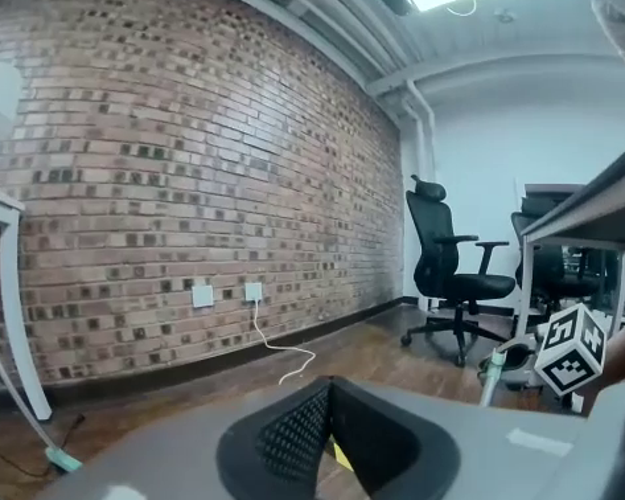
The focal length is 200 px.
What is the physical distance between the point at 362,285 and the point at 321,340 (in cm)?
66.4

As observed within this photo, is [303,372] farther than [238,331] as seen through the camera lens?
No

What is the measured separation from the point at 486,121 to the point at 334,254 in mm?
2335

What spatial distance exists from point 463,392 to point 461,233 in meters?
1.763

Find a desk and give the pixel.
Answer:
(600, 192)

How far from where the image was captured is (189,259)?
2.605ft

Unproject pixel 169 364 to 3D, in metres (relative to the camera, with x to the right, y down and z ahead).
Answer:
(-0.628, 0.470, 0.677)

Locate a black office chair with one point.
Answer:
(453, 271)

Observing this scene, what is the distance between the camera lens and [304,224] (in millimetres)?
1251

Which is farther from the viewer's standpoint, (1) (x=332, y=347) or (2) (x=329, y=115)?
(2) (x=329, y=115)

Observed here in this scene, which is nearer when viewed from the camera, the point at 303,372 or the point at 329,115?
the point at 303,372

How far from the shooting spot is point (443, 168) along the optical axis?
1.953 m

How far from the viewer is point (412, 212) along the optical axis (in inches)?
47.00

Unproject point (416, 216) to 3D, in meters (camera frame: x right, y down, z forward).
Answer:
(0.670, -0.232, 1.194)

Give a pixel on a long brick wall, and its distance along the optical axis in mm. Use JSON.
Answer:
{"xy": [169, 164], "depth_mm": 741}

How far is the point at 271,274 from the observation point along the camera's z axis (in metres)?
1.075

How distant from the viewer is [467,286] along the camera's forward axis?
837 millimetres

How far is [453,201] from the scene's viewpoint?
1870 mm

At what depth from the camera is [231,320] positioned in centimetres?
90.1

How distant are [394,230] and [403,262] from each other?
18.81 inches
